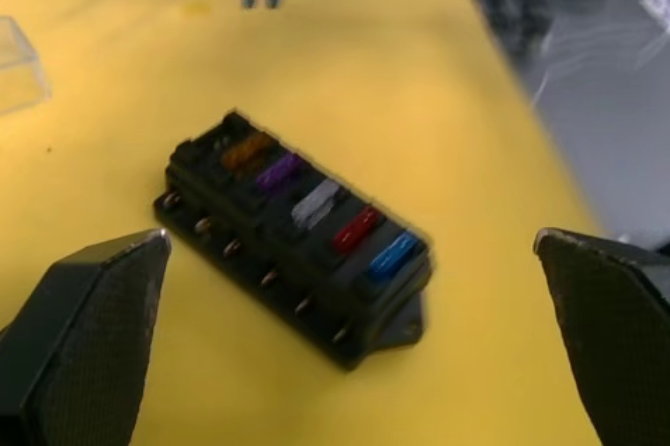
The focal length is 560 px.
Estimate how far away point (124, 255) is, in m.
0.081
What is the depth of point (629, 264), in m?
0.076
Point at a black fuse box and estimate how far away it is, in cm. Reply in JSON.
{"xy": [333, 264], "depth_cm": 16.4}
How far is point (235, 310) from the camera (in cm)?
18.6
